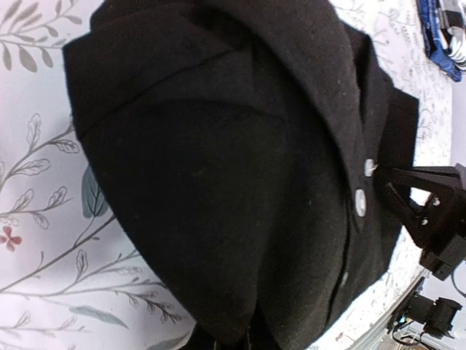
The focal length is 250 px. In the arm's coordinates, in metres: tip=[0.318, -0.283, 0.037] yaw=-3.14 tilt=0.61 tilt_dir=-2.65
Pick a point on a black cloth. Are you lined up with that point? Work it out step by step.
Black cloth: pixel (172, 107)
Spot straight below the gripper: (191, 256)
Error right in the image ≈ -0.014 m
Error up in the image ≈ 0.075 m
Image right, in the arm's axes = (cos(yaw), sin(yaw)) = (cos(-3.14), sin(-3.14)) = (-1.000, -0.002)
Image up, in the arm's axes = (-sin(yaw), cos(yaw)) = (0.002, -1.000)
Move = error right × image right + error up × image up = -0.014 × (-1.000, -0.002) + 0.075 × (0.002, -1.000) = (0.014, -0.075) m
New position = tip + move = (0.318, -0.283) + (0.014, -0.075) = (0.332, -0.358) m
Length of the move = √(0.014² + (-0.075)²) = 0.076 m
Lined up (within 0.02 m)? 0.076 ≥ 0.02, so no
